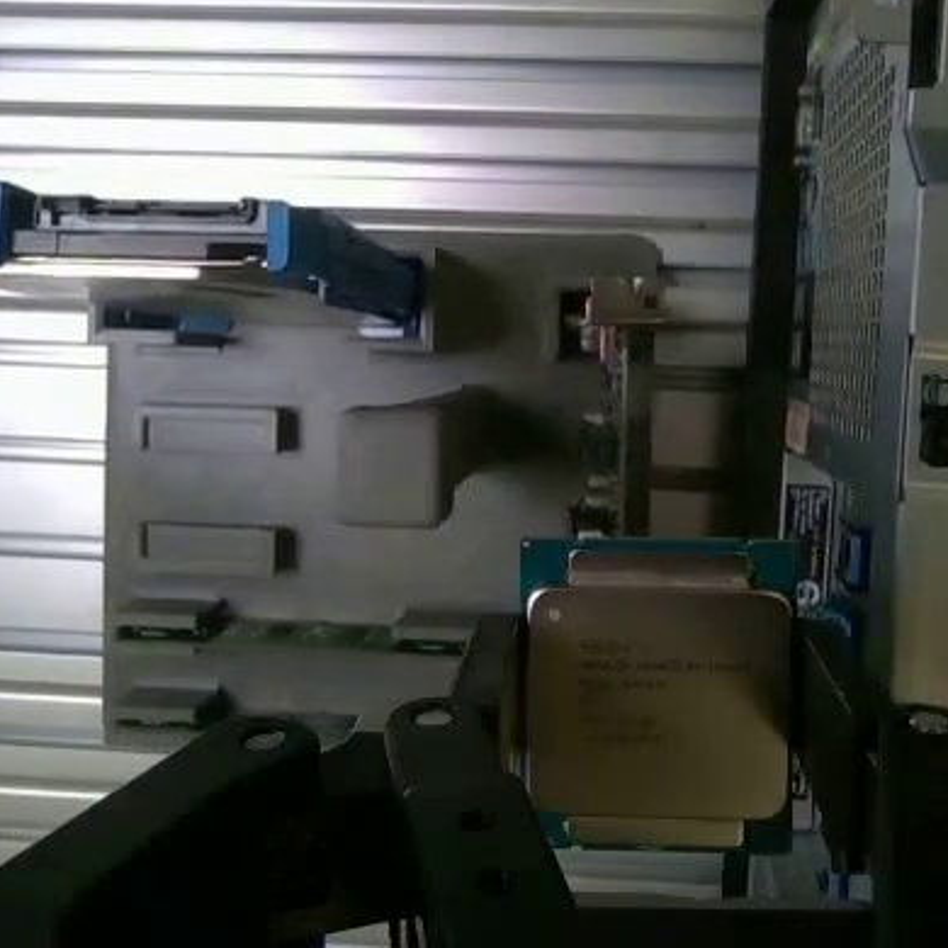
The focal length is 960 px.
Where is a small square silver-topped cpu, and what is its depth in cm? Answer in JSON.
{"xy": [657, 691], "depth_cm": 13.9}
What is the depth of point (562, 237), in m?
0.37
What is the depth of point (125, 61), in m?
0.39
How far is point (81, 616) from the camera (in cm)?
39.1
